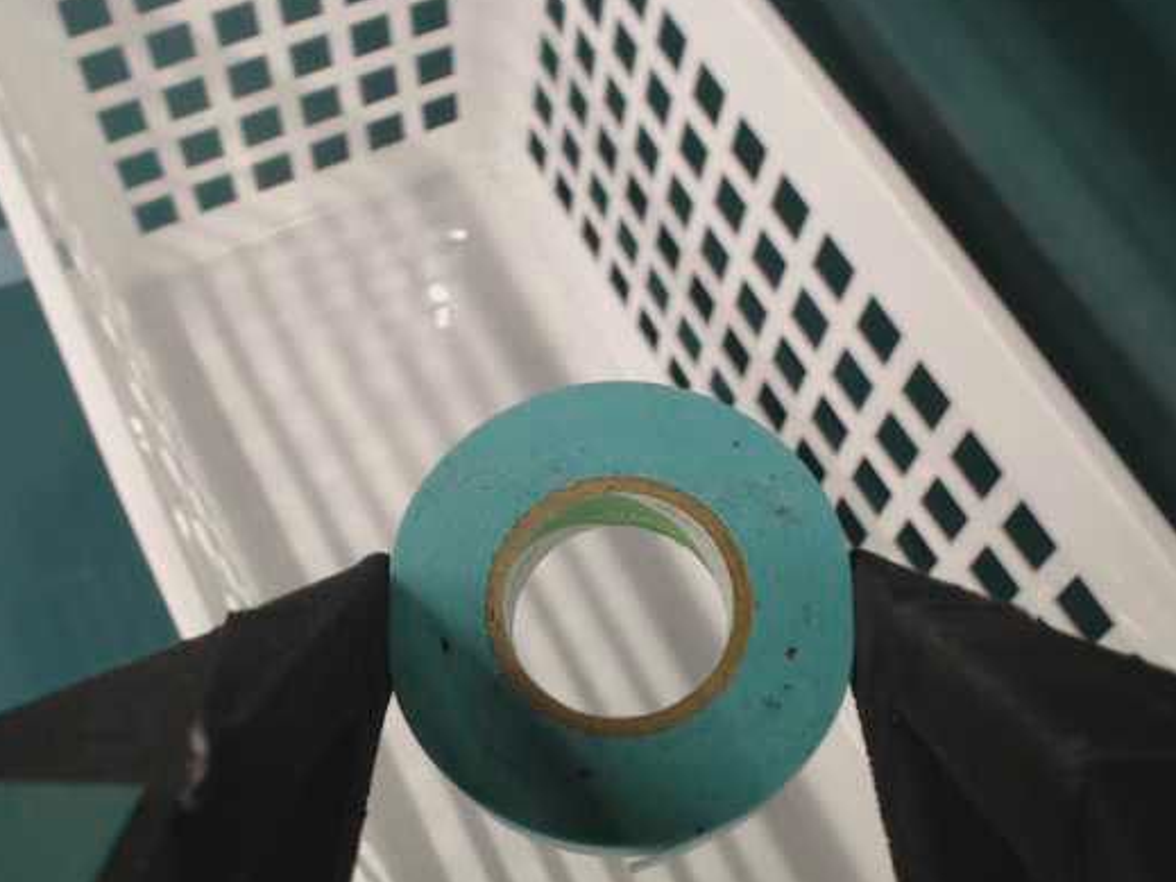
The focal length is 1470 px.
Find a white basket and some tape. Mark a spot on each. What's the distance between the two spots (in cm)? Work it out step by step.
White basket: pixel (785, 236), depth ≈ 28.5 cm
Tape: pixel (785, 640), depth ≈ 14.1 cm
Offset across the image ≈ 7.2 cm
Depth offset = 28.5 - 14.1 = 14.4 cm
Straight-line distance = √(offset across the image² + depth offset²) = √(7.2² + 14.4²) = 16.1 cm
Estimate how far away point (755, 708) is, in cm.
13.9
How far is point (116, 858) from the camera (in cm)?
8.3
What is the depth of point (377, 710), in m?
0.14
